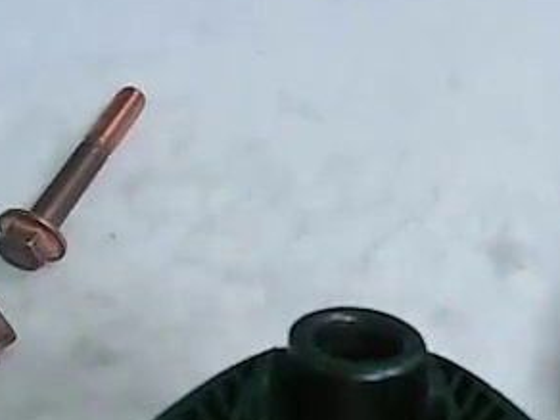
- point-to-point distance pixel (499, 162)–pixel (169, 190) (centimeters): 11.3
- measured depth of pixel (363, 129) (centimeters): 30.5
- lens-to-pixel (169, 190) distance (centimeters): 28.7
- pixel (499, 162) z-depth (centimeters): 29.7
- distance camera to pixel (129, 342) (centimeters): 25.3
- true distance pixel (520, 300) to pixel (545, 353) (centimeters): 2.0
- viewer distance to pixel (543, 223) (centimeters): 28.0
